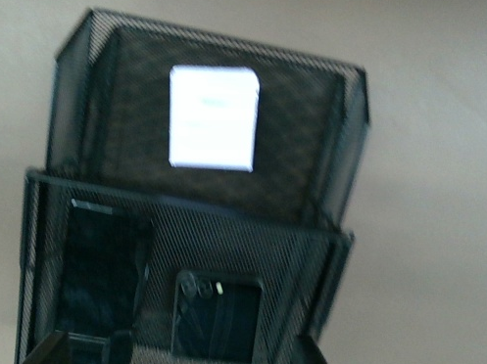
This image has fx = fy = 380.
the black phone located at (218, 304) side relative to gripper (left/right): Right
fingertip plane to the black phone located at (218, 304): 14 centimetres
